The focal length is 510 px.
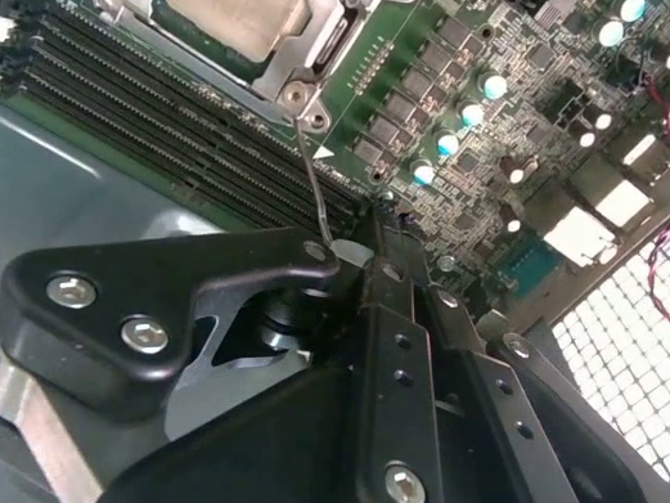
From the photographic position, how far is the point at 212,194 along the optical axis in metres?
0.21

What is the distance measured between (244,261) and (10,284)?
1.51 inches

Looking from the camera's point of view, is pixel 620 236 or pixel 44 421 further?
pixel 620 236

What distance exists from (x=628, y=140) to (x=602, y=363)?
0.275 ft

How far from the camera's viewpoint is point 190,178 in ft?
0.69

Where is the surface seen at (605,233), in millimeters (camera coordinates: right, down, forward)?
(100, -7, 184)

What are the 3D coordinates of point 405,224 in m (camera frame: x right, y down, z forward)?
(0.021, -0.008, 0.153)

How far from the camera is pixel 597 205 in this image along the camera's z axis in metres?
0.18

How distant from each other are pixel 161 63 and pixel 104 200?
5.6 cm

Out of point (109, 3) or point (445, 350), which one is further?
point (109, 3)

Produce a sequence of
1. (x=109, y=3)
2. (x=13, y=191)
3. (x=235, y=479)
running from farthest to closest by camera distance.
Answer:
(x=13, y=191)
(x=109, y=3)
(x=235, y=479)

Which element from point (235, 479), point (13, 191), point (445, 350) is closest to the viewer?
point (235, 479)

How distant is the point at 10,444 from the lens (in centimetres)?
7.7

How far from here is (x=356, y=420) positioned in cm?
7.1

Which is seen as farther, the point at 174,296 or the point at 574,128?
the point at 574,128

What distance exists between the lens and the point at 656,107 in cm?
18.2

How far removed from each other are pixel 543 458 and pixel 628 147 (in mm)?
151

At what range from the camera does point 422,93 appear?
0.18 meters

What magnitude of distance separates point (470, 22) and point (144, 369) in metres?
0.16

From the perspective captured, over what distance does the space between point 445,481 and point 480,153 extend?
0.15 m

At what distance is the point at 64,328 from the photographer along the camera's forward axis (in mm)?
65

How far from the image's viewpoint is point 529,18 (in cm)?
17.6

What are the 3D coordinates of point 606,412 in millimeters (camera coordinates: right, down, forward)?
(86, 51, 157)
